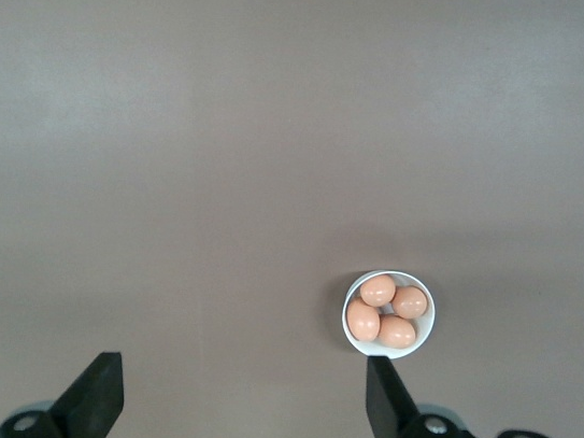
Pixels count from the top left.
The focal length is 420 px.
Q1. Given pixel (429, 410) and pixel (396, 389), return the one closer to the camera. Return JSON.
A1. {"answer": "pixel (396, 389)"}

Q2. I want to know how far pixel (265, 410) is from pixel (454, 396). (in cm) Return JSON.
A2. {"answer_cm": 27.0}

Q3. What's the z-distance of pixel (454, 396) from the camera? (in cm) Return JSON.
A3. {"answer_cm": 60.1}

Q4. Of pixel (438, 5) and pixel (265, 410), which lies nearer to the camera? Return JSON.
A4. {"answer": "pixel (438, 5)"}

Q5. Report the point-to-point distance between pixel (221, 223) and pixel (536, 175). (in cm) Return JSON.
A5. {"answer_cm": 42.0}

Q6. Work out how far pixel (536, 175) is from the camera's viewpoint. (in cm) Return JSON.
A6. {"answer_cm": 55.6}

